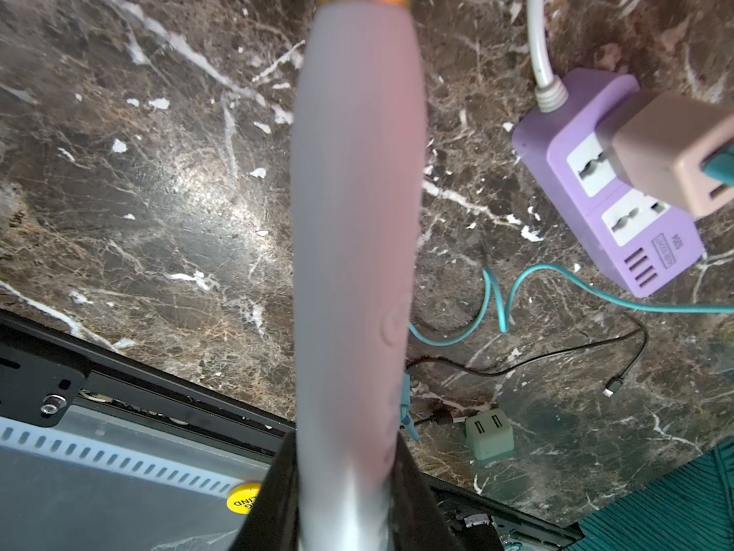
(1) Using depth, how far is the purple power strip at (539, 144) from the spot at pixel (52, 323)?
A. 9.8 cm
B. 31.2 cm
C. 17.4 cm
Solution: B
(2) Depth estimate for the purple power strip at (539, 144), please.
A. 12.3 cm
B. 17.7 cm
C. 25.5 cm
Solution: B
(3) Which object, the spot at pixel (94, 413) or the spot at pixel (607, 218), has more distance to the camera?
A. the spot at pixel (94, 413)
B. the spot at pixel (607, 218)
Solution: A
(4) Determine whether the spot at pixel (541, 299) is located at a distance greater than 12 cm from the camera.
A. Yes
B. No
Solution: A
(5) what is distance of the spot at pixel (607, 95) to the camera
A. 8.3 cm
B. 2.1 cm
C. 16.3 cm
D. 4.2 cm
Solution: C
